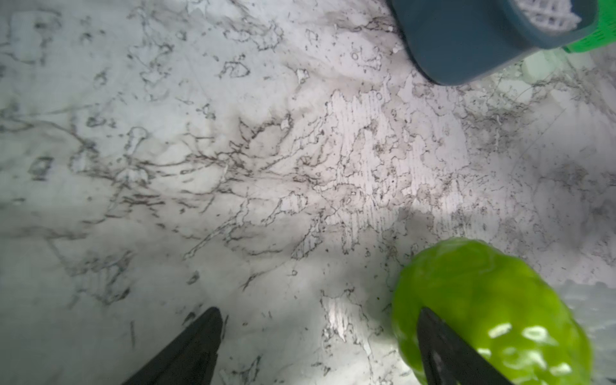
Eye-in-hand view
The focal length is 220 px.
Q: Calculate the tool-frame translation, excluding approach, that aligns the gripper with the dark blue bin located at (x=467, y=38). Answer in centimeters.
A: right: 9.4, up: 11.0
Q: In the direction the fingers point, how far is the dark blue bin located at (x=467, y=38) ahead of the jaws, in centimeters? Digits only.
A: 9.8
